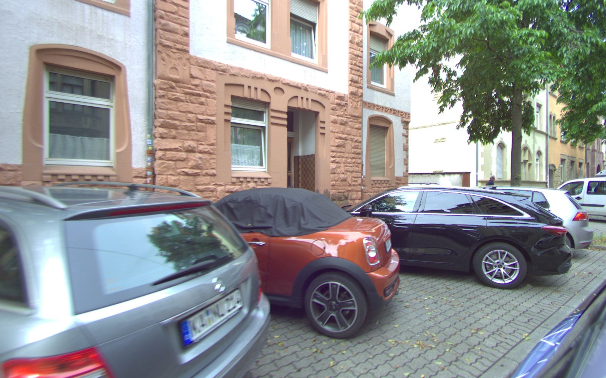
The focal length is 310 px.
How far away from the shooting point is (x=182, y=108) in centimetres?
730

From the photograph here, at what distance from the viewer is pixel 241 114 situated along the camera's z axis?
879 centimetres

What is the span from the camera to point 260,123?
890cm

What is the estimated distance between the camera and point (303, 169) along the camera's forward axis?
35.3 ft

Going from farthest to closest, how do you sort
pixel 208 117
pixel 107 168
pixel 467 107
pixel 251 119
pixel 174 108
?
pixel 467 107, pixel 251 119, pixel 208 117, pixel 174 108, pixel 107 168

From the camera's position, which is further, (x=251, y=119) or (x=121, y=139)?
(x=251, y=119)

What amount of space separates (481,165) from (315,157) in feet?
43.8

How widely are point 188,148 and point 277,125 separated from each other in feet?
8.72

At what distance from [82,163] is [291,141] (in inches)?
247

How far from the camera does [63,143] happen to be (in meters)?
6.40

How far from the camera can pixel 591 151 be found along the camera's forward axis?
34.0 m

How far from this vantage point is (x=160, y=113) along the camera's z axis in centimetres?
703

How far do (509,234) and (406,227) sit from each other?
4.64 feet

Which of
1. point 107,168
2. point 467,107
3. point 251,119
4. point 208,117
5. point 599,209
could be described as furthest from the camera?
point 599,209

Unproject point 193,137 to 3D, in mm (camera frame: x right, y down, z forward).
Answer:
(-2511, -1111, 7501)

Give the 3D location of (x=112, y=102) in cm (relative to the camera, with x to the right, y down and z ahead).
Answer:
(-407, -175, 684)

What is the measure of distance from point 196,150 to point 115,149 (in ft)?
5.48

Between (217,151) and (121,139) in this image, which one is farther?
(217,151)

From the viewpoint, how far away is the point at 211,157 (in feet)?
25.5

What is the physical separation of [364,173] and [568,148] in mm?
27902

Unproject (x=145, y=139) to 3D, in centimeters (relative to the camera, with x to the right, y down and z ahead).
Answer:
(-344, -101, 704)

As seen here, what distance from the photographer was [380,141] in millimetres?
12405

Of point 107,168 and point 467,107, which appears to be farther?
point 467,107
